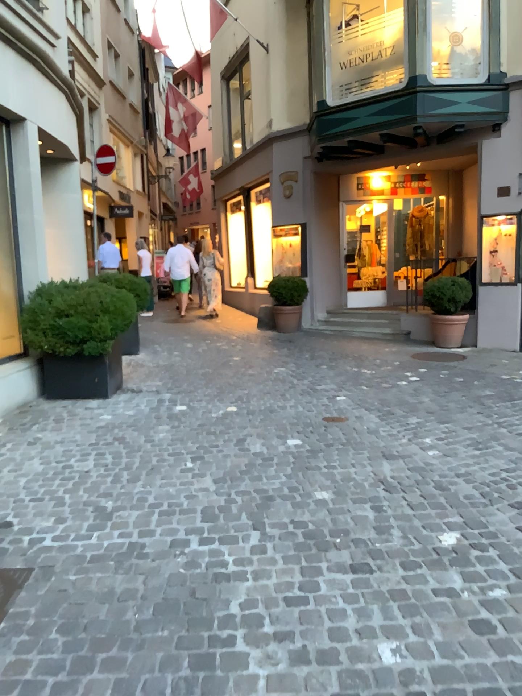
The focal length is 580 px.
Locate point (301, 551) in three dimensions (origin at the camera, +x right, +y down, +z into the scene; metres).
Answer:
(0.19, 0.95, 2.61)

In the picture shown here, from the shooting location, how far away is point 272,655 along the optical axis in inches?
76.4

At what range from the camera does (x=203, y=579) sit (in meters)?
2.41

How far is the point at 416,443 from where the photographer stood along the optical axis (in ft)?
13.5

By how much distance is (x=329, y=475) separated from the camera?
3521mm

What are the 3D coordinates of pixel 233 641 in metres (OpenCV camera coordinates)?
(-0.09, 1.04, 2.02)

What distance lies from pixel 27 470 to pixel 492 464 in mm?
2929

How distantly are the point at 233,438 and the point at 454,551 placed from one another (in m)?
1.99

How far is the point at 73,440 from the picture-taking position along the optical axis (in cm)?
420

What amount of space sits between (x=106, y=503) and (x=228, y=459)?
921 mm

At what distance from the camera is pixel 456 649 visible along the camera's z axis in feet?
6.42

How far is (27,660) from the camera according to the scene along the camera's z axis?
6.31 feet

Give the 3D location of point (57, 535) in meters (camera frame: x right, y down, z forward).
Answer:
(-0.98, 0.94, 2.81)

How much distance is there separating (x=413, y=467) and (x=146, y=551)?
179cm

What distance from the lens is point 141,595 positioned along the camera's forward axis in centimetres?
230

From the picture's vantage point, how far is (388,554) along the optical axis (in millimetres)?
2580
